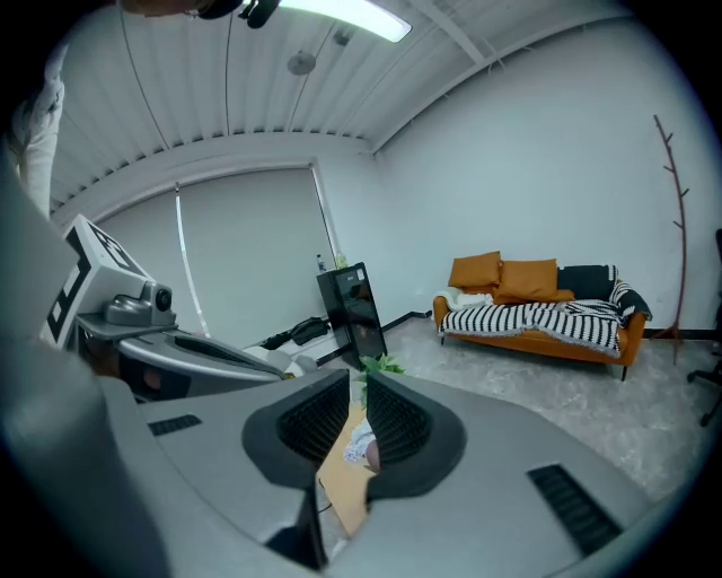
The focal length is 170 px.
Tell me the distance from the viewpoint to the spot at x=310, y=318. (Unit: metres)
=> approximately 2.03 metres
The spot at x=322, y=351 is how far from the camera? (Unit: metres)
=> approximately 1.96 metres
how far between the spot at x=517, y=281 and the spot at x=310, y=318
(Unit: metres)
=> approximately 2.20 metres
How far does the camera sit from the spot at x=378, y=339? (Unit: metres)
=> approximately 1.77 metres
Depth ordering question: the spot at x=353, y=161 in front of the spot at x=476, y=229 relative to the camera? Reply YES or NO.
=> NO
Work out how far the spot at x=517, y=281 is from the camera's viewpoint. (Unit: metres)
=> approximately 1.18 metres
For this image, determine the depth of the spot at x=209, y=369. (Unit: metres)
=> approximately 0.07 metres
